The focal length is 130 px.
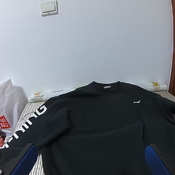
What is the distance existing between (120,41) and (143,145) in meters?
0.534

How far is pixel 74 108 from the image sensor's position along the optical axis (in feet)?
1.801

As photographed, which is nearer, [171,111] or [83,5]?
[171,111]

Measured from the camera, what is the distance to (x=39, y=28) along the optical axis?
1.890 feet

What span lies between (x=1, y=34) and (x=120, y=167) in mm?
803

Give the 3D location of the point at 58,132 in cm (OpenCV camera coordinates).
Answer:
(-9.8, 14.5, 39.5)

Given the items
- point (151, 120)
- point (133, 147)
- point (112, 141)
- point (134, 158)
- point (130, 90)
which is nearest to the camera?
point (134, 158)

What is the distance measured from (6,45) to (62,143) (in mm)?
595

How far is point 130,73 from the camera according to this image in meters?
0.726

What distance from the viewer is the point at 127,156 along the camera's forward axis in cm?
28.9

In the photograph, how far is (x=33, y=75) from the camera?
26.24 inches

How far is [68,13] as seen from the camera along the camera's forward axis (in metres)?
0.566

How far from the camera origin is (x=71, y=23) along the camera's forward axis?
1.932ft

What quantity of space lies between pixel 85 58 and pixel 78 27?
0.574 ft

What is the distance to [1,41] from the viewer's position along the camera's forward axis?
0.565m

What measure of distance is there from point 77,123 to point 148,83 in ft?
1.728

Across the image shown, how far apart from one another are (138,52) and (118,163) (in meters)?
0.606

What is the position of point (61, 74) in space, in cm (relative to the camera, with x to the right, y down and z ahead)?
(-14.1, -7.0, 68.4)

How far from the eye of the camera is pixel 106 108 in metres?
0.537

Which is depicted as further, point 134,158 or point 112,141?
point 112,141

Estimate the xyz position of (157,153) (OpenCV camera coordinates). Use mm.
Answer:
(55, 50, 79)

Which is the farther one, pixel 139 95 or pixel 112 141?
pixel 139 95

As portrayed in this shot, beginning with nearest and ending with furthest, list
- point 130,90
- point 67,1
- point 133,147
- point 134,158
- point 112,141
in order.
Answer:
point 134,158 < point 133,147 < point 112,141 < point 67,1 < point 130,90
